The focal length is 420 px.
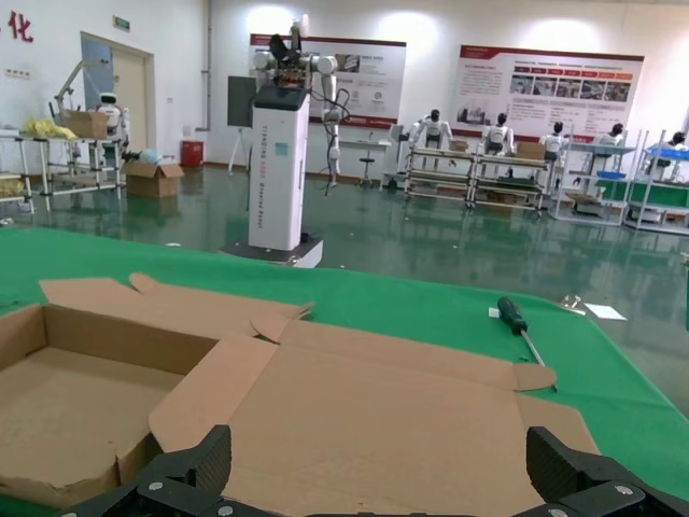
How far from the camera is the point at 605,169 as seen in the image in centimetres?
573.8

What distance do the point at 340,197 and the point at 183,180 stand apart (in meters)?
2.28

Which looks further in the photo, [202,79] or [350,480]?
[202,79]

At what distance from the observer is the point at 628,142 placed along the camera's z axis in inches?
229.35

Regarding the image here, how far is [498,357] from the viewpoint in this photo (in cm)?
56.5

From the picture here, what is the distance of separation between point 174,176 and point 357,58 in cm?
315.5

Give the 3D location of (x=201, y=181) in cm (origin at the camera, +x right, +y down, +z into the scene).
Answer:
(-208.2, -114.2, 604.6)

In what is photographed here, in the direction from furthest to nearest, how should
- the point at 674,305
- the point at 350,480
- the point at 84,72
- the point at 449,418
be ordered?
the point at 84,72
the point at 674,305
the point at 449,418
the point at 350,480

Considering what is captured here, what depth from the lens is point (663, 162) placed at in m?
5.20

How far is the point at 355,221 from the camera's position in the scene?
15.411ft

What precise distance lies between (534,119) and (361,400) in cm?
665.3

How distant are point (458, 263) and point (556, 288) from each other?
798 millimetres

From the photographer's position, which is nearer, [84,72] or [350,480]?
[350,480]

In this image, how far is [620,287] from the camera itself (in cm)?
340.9

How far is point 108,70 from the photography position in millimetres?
5385

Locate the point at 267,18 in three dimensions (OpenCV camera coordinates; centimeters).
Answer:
(-120.1, -366.7, 633.6)

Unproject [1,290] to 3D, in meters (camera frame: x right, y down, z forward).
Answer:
(-0.517, 0.044, 0.624)

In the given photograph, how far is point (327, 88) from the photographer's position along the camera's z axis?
2569mm

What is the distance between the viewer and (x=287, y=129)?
7.845ft

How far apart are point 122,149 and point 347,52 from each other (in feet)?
11.25

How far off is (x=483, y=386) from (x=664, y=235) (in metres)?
6.20

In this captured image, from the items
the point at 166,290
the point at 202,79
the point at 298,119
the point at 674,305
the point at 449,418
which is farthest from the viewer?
the point at 202,79

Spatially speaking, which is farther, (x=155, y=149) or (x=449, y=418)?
(x=155, y=149)
